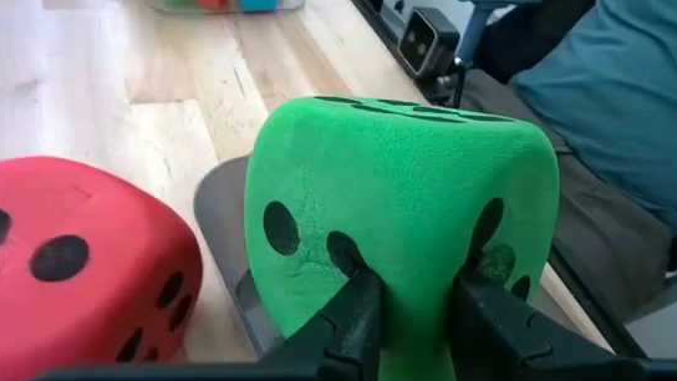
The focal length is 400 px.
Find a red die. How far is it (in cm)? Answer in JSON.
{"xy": [90, 260], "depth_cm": 12.8}
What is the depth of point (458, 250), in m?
0.09
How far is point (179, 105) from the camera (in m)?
0.29
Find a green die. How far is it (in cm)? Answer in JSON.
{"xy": [405, 189], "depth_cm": 8.6}
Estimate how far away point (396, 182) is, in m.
0.09
